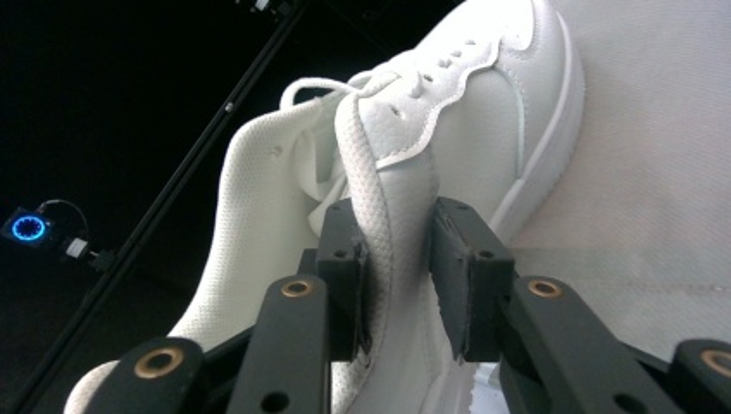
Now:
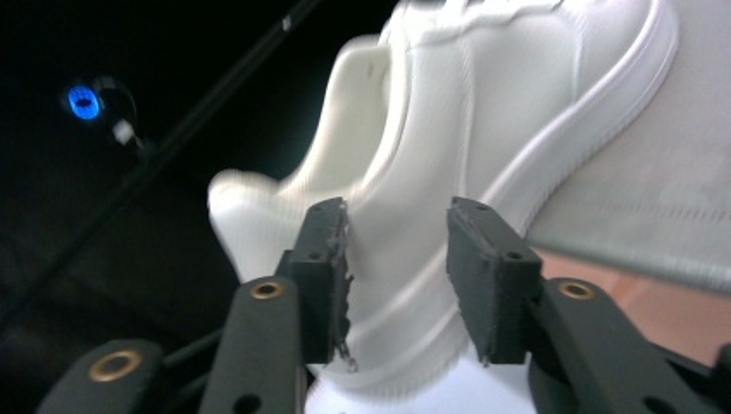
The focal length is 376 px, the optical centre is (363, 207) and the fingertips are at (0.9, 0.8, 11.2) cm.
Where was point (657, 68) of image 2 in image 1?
[577, 115]
